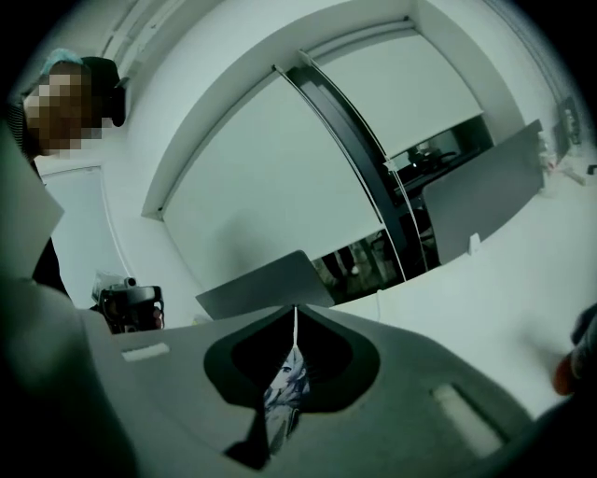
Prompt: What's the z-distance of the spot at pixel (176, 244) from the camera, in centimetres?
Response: Close to 90.1 cm.

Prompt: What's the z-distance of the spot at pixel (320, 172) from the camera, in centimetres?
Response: Close to 50.0 cm.

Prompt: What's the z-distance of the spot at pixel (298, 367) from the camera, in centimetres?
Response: Close to 30.2 cm.

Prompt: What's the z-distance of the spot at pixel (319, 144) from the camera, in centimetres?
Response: Close to 46.8 cm.

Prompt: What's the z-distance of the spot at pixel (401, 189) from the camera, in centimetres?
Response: Close to 45.7 cm.

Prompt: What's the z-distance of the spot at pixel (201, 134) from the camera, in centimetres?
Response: Close to 57.1 cm.

